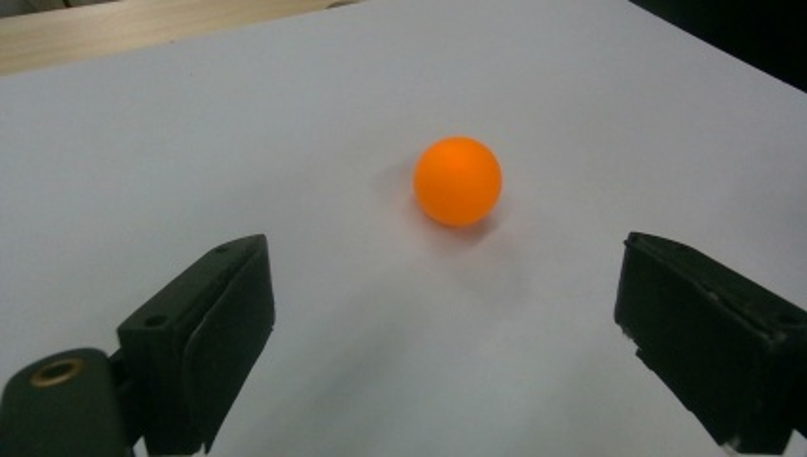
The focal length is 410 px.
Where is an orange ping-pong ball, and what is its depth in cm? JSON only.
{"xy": [457, 170], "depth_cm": 17.3}
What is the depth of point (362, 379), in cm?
14.8
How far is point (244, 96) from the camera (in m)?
0.23
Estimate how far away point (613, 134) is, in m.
0.26
